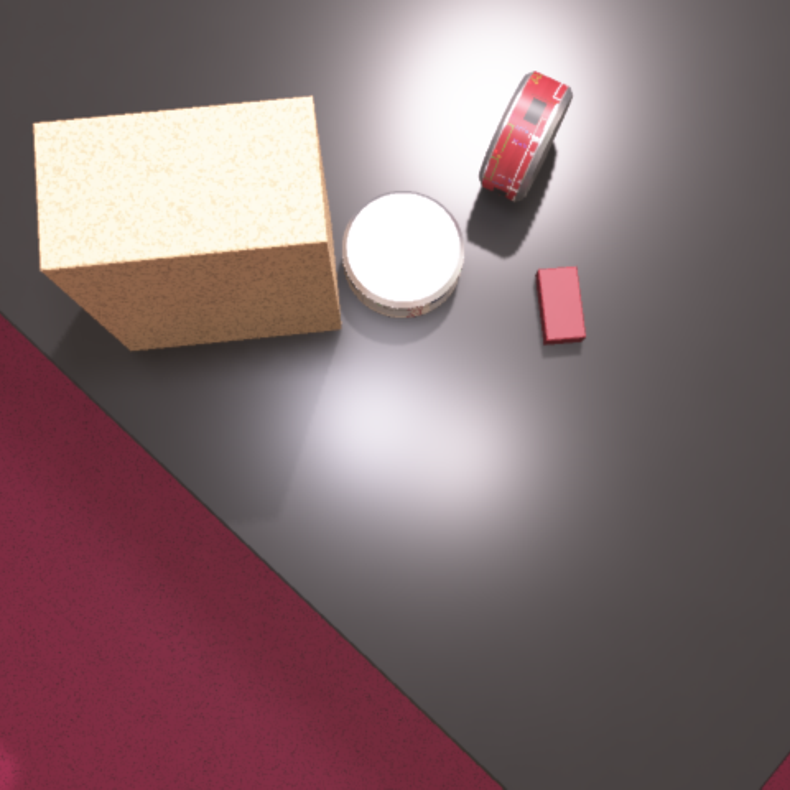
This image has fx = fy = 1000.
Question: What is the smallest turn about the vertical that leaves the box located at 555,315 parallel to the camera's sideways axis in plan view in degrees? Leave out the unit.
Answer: 85

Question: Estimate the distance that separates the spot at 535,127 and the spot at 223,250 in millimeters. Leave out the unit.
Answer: 245

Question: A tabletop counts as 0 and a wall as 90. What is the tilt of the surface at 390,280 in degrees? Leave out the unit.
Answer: 0

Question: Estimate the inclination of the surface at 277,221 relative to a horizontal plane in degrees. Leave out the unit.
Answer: 0

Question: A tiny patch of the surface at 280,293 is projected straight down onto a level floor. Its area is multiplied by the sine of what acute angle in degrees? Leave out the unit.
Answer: 0

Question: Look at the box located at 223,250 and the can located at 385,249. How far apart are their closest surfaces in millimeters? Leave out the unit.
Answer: 6

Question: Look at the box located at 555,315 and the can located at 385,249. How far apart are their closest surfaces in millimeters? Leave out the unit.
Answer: 54

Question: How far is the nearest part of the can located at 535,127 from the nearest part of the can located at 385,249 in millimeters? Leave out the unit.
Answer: 29

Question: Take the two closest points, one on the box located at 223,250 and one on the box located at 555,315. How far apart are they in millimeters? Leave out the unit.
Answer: 142

